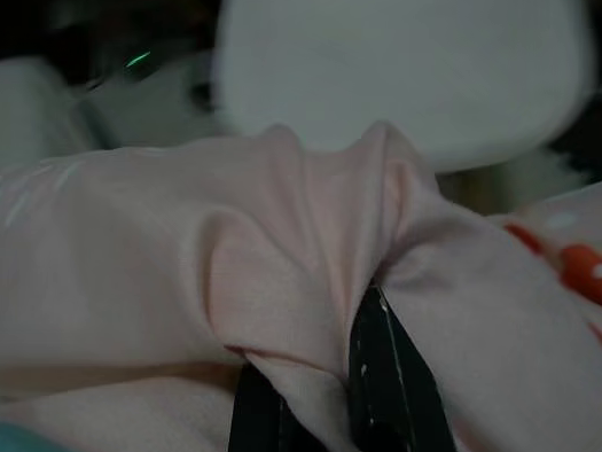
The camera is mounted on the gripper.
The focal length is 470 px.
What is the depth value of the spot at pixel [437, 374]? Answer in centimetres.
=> 8.6 centimetres.
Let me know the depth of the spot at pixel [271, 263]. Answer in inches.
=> 3.2 inches.
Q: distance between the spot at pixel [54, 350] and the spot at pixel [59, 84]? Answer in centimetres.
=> 104.0 centimetres.
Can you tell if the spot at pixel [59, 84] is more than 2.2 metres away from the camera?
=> Nope.
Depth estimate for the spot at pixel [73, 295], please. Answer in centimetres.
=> 11.0 centimetres.
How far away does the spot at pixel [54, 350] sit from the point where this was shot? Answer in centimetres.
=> 10.4 centimetres.
